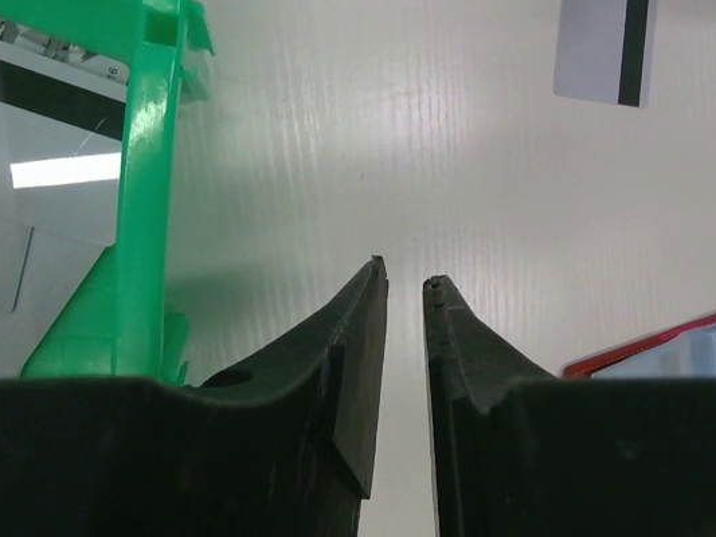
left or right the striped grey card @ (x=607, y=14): Right.
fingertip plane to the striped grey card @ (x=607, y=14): 6 inches.
